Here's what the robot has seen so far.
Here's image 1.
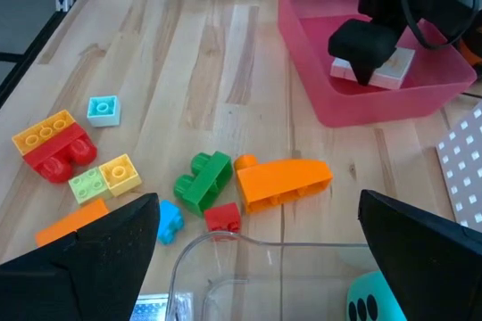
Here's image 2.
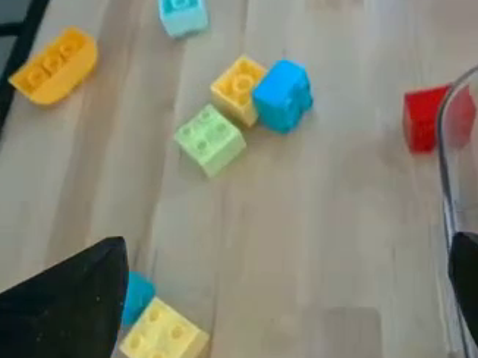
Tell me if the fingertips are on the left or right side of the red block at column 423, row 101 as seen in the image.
left
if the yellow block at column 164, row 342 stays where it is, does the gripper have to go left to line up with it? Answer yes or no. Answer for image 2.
yes
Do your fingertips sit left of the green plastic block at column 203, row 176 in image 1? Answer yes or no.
no
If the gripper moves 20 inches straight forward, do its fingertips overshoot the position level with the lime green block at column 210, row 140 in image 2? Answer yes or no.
yes
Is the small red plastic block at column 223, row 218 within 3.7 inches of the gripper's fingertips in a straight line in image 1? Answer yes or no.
no
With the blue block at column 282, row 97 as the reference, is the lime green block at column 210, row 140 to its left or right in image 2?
left
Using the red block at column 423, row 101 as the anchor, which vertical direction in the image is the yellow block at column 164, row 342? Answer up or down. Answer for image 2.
down
